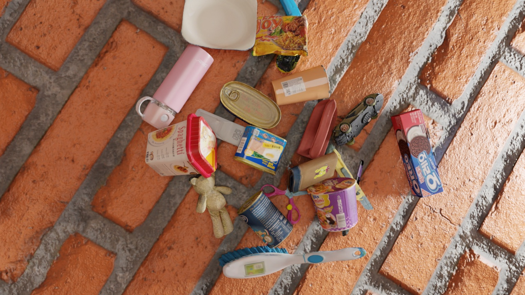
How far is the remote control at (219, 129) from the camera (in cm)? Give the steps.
Opposite edges: (195, 113), (243, 133)
True size across the line of sight ≈ 11.9 cm
Size in pixels = √((243 − 195)² + (133 − 113)²) = 52 px
Focal length ≈ 380 px
Distance = focal length × true size ÷ size in pixels = 380 × 11.9 ÷ 52 = 87.0 cm
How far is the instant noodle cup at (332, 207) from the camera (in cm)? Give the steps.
Opposite edges: (333, 177), (333, 231)
True size across the line of sight ≈ 12.3 cm
Size in pixels = 231 − 177 = 54 px
Distance = focal length × true size ÷ size in pixels = 380 × 12.3 ÷ 54 = 86.6 cm
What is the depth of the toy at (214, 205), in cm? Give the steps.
Opposite edges: (212, 173), (225, 235)
True size across the line of sight ≈ 14.2 cm
Size in pixels = √((225 − 212)² + (235 − 173)²) = 63 px
Distance = focal length × true size ÷ size in pixels = 380 × 14.2 ÷ 63 = 85.7 cm
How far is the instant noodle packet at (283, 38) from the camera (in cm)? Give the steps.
Opposite edges: (255, 35), (307, 35)
True size across the line of sight ≈ 11.6 cm
Size in pixels = 307 − 255 = 52 px
Distance = focal length × true size ÷ size in pixels = 380 × 11.6 ÷ 52 = 84.8 cm
